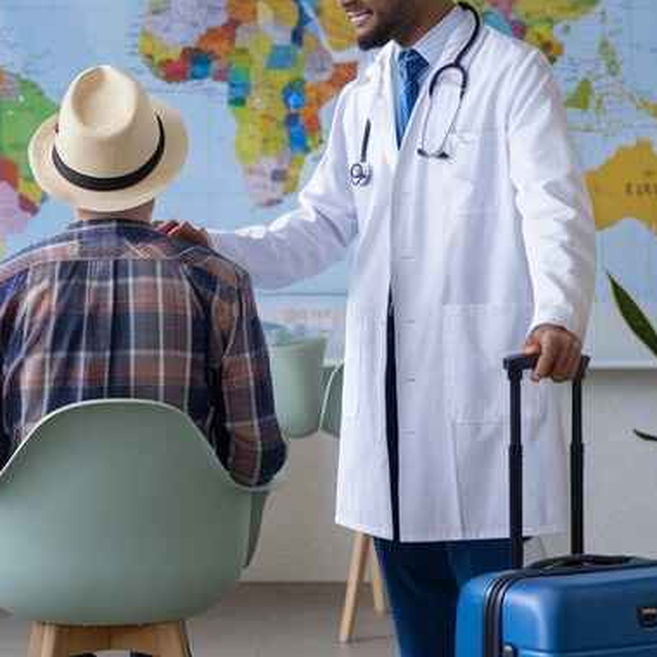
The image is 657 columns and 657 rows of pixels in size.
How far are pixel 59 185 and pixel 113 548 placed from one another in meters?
0.62

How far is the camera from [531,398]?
11.4 ft

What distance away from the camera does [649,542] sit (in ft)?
21.0

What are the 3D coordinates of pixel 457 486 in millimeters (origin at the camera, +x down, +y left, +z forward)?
(268, -218, 3459)

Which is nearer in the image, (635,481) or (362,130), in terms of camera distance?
(362,130)

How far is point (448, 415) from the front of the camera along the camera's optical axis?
3.47m

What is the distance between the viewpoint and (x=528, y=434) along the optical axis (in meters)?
3.46

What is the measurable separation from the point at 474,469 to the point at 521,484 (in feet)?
0.66

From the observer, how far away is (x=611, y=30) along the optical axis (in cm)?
621

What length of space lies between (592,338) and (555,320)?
3.12 metres

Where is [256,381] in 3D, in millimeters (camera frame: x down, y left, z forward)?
(88, 119, 3377)

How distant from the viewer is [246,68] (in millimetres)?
6254

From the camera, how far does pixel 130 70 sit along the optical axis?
626 cm

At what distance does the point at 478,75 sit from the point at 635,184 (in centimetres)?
279

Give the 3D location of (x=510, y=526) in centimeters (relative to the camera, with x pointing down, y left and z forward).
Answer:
(31, -29, 321)

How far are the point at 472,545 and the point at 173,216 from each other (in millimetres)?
3068

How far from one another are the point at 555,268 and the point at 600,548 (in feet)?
10.6

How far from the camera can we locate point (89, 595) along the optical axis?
3254 millimetres

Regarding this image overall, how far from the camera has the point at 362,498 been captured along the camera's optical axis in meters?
3.53

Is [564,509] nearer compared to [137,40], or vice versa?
[564,509]
